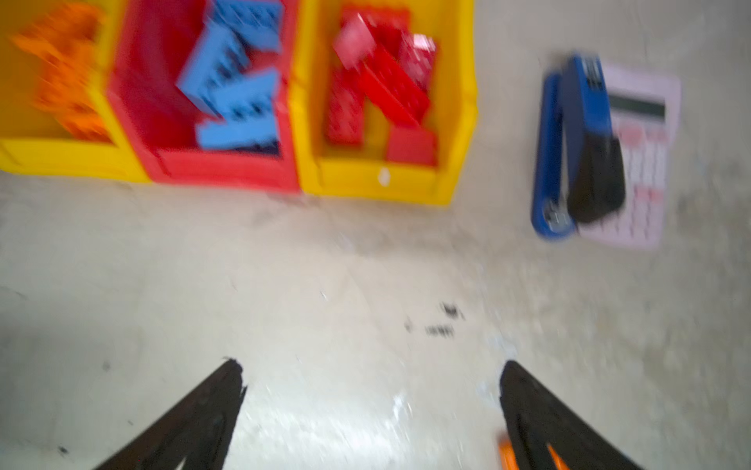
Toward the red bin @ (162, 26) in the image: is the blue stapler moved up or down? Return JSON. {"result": "up"}
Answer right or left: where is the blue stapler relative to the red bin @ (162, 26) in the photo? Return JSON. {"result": "right"}
